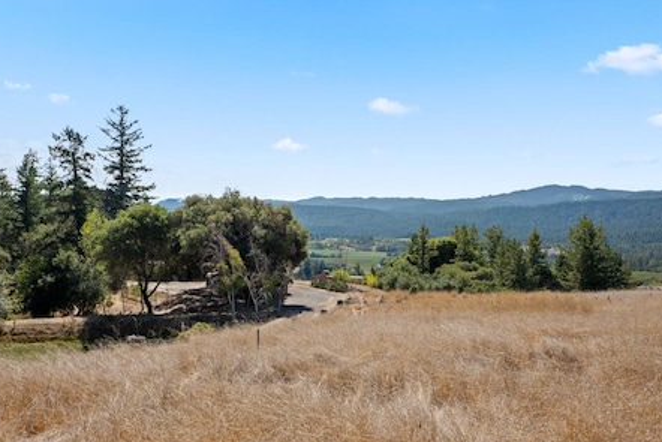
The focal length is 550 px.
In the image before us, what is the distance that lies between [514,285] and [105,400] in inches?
1264

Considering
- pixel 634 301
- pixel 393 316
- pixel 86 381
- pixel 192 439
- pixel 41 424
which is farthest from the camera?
pixel 634 301

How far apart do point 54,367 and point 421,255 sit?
1415 inches

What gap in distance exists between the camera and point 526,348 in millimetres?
7378

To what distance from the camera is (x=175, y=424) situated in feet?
13.3

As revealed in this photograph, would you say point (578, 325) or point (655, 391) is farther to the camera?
point (578, 325)

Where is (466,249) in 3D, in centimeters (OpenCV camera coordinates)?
(1016, 219, 4183)

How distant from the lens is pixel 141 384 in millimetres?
5643

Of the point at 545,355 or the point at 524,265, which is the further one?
the point at 524,265

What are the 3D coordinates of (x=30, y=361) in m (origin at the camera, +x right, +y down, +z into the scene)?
(-3.92, 1.84, 6.98)

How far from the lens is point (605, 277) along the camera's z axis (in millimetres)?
33956

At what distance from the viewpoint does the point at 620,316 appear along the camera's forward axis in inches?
455

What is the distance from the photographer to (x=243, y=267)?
1978 cm

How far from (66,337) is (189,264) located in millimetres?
5969

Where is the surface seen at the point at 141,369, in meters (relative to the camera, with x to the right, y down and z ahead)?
(-2.28, 1.79, 6.48)

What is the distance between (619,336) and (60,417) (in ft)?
25.6

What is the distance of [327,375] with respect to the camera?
611cm

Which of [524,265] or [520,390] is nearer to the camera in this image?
[520,390]

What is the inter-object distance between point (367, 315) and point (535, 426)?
34.7 feet

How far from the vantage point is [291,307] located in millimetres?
23468

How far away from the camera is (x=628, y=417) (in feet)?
13.6

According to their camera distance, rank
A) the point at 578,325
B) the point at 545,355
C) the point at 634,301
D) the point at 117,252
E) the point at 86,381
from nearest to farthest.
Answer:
the point at 86,381, the point at 545,355, the point at 578,325, the point at 634,301, the point at 117,252

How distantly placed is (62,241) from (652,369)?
3453 centimetres
